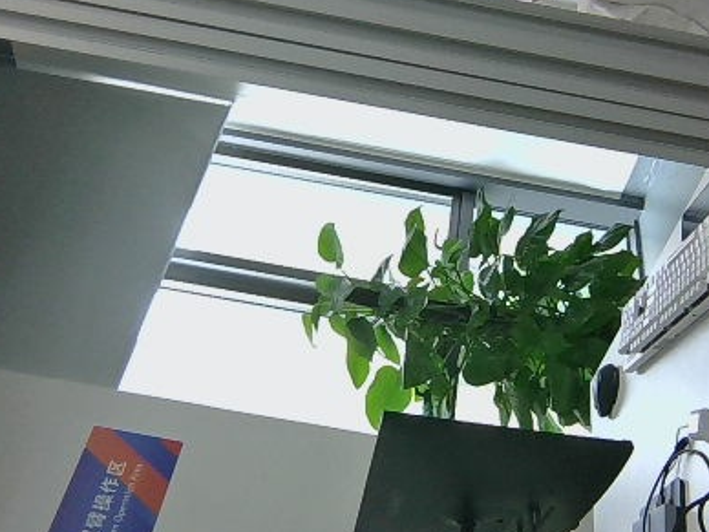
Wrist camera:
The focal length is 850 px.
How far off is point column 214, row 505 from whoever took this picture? 2736 mm
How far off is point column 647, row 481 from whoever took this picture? 1354 mm
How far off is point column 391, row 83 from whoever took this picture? 437 mm
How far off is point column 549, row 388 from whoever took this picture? 3094 mm
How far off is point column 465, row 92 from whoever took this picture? 428 mm
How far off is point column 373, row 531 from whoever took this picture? 1360 mm
